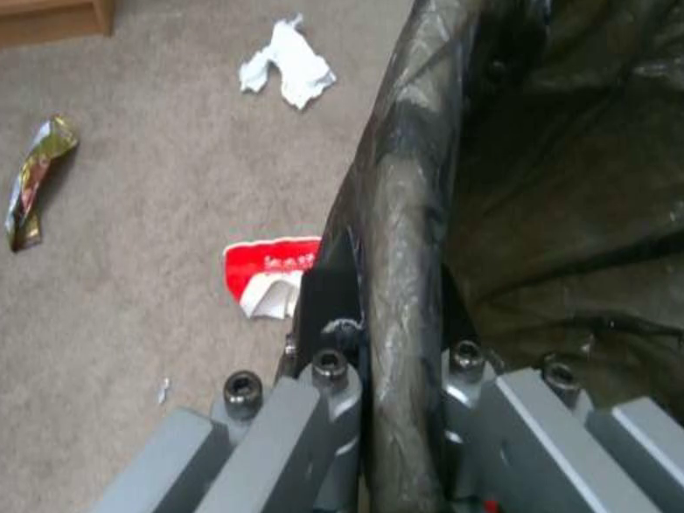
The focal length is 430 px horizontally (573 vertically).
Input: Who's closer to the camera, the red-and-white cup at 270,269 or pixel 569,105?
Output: Pixel 569,105
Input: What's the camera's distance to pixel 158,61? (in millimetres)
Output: About 794 millimetres
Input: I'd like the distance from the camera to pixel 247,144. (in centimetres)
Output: About 69.6 centimetres
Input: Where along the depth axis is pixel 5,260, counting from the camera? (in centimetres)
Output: About 56.5 centimetres
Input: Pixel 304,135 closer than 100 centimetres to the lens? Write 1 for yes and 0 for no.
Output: 1
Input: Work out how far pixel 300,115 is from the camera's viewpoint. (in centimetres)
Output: About 73.5 centimetres
